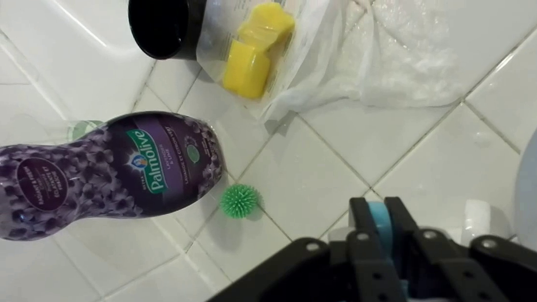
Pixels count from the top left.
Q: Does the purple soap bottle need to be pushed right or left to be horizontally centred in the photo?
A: Right
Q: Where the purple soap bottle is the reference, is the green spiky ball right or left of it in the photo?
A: Right
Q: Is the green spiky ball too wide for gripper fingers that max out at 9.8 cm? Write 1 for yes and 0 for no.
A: 0
